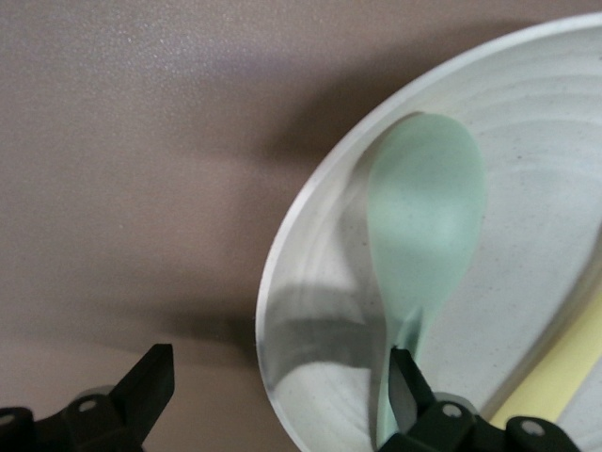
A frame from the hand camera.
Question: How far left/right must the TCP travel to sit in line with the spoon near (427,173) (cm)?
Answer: 4.9 right

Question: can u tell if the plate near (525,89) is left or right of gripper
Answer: right

